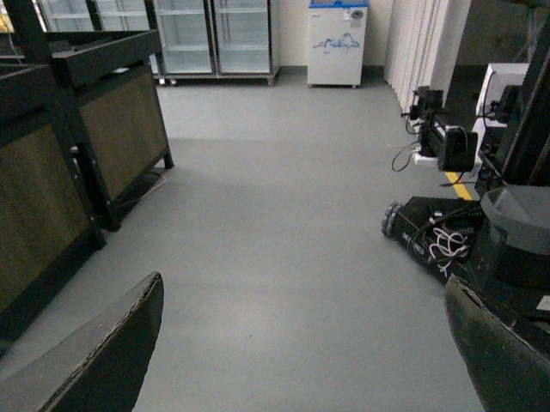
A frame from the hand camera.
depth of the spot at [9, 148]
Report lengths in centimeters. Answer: 100.0 cm
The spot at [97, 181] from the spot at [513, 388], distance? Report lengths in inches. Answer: 58.2 in
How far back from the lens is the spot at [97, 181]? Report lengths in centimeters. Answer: 133.8 cm
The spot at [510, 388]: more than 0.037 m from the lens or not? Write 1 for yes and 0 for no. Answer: 1
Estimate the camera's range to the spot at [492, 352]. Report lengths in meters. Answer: 0.080 m
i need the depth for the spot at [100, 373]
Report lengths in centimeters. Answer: 7.0 cm
